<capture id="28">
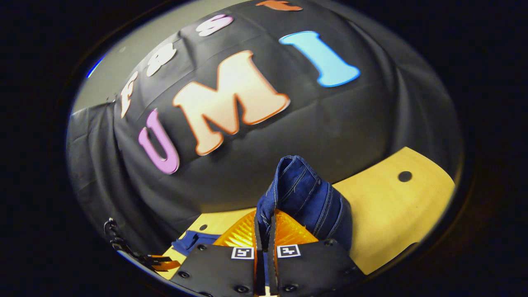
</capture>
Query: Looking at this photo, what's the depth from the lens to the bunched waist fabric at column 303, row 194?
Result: 0.144 m
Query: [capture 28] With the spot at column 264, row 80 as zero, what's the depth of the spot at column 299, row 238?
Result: -0.272 m
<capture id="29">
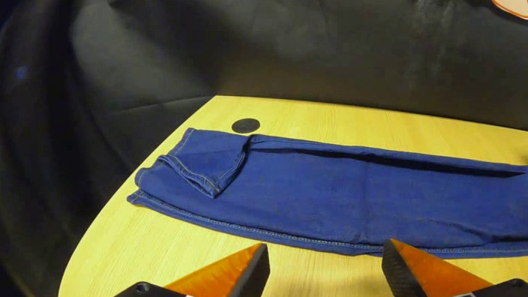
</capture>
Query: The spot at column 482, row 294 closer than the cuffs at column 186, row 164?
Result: yes
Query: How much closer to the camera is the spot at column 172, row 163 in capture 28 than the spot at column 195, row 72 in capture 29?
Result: 0.080 m
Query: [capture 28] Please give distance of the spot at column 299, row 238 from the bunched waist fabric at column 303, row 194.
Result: 0.072 m
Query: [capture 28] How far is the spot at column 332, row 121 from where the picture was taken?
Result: 0.359 m
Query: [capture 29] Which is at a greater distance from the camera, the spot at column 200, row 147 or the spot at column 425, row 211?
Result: the spot at column 200, row 147
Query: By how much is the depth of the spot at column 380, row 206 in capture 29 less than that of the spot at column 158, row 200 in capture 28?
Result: 0.269 m
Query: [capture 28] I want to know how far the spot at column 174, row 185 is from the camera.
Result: 0.500 m
